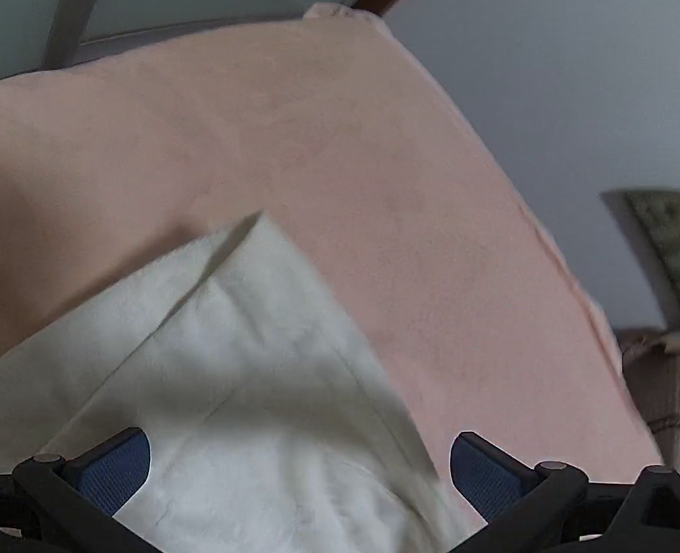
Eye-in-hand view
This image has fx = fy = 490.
What is the distance between the camera and the pink sheet at (x=247, y=141), in cm? Round it.
23 centimeters
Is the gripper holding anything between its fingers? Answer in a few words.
No, it looks open and empty
Can you tell how far the spot at (x=663, y=31) is from the camera, in cm? Round it.
79 centimeters
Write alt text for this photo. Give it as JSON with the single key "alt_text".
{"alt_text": "Wrist camera view of a folded off-white cloth lying on a pink sheet, with two black and blue gripper fingers at the bottom."}
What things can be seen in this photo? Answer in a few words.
Pink sheet, off-white cloth, gripper fingers, plain wall, patterned item at right edge
